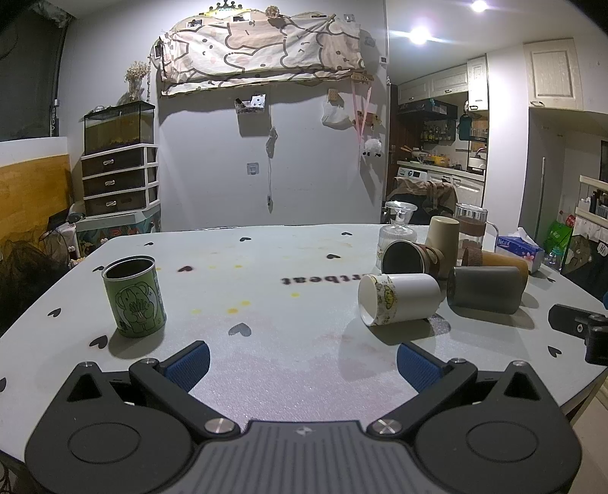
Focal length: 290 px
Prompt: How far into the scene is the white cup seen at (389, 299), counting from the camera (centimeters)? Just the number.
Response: 31.6

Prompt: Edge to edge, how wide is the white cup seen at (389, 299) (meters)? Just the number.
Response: 0.058

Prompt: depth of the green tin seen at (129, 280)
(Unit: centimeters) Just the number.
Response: 28.0

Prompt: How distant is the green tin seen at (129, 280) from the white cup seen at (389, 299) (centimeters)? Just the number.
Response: 29.9

